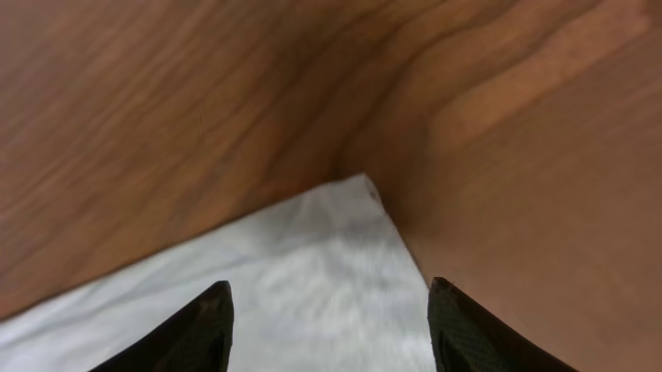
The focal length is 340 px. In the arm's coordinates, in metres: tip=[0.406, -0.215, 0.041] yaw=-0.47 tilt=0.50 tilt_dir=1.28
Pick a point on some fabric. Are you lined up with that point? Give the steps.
Fabric: at (311, 258)
Going straight down, the gripper lands at: (339, 272)
Gap right in the picture ≈ -0.012 m
Gap up in the picture ≈ 0.006 m
Picture right, in the arm's axes = (cos(yaw), sin(yaw)) = (cos(-0.47), sin(-0.47)) = (0.892, -0.453)
Picture up, in the arm's axes = (-sin(yaw), cos(yaw)) = (0.453, 0.892)
Move = gap right · picture right + gap up · picture up = -0.012 · (0.892, -0.453) + 0.006 · (0.453, 0.892) = (-0.008, 0.011) m
Target = tip + move = (0.406, -0.215) + (-0.008, 0.011) = (0.398, -0.204) m
Distance to move = √((-0.008)² + 0.011²) = 0.014 m
Lined up (within 0.02 m)? 0.014 < 0.02, so yes
